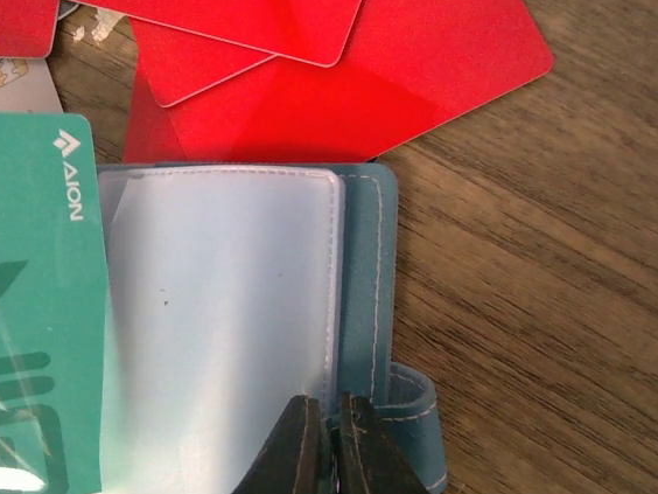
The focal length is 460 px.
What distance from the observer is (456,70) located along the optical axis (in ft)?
0.343

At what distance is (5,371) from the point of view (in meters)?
0.092

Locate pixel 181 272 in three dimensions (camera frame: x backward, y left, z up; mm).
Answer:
(-98, 32, -6)

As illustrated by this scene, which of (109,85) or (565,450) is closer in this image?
(565,450)

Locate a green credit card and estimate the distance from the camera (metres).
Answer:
(20,317), 0.092 metres

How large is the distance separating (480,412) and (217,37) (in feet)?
0.353

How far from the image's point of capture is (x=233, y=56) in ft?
0.367

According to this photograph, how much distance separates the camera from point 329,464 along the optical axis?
0.082 m

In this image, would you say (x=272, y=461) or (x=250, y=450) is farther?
(x=250, y=450)

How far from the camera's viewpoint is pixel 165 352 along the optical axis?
99 millimetres

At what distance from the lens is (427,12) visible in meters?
0.107

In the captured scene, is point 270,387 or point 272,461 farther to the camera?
point 270,387

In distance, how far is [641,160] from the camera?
0.324 feet

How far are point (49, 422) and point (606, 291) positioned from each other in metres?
0.124

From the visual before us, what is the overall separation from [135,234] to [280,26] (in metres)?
0.060

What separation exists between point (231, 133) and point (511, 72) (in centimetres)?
6.6

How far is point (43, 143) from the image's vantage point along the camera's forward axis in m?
0.091

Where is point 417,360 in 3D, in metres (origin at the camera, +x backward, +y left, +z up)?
(-0.102, -0.020, -0.025)
